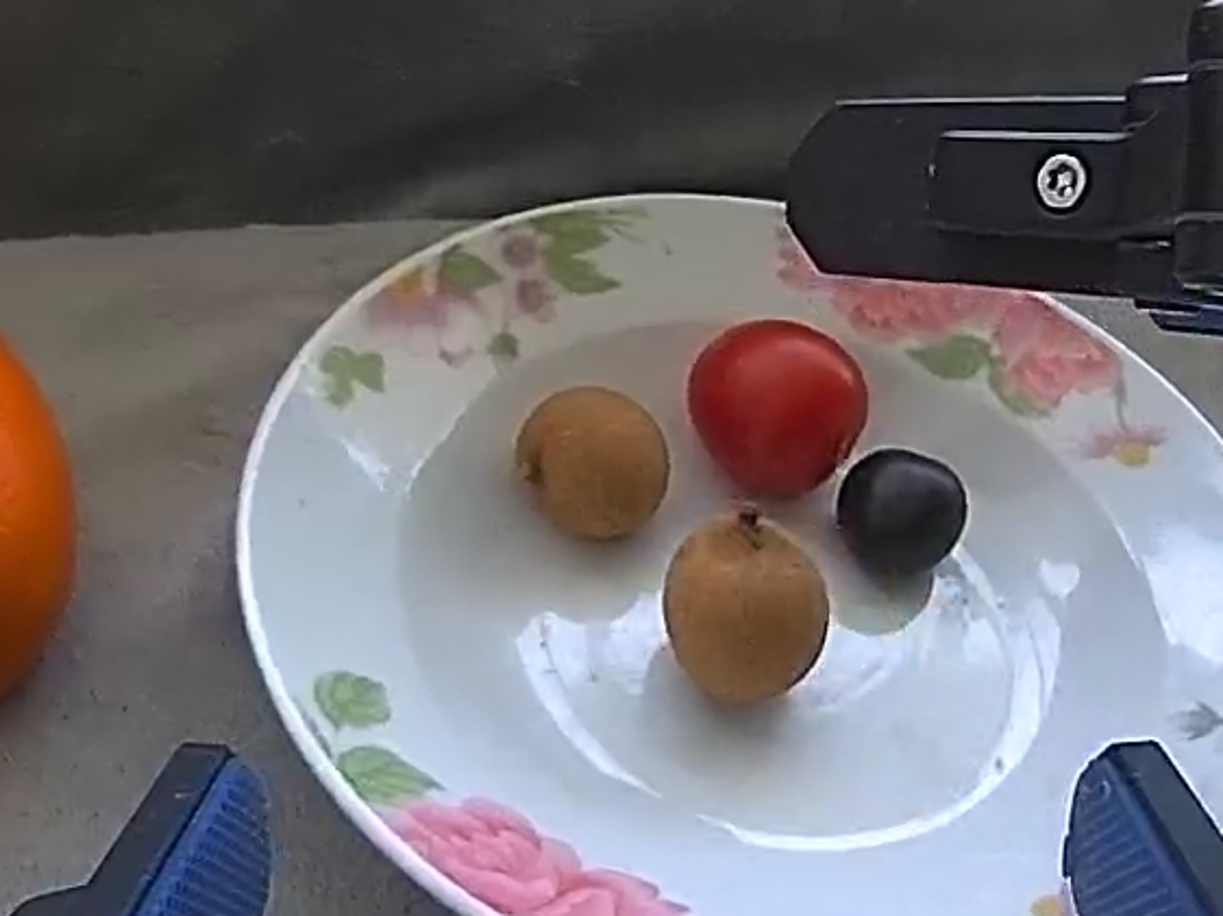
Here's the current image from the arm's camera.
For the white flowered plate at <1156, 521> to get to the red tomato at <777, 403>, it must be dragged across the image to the left.
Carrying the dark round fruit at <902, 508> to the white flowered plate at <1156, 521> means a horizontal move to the right in the frame.
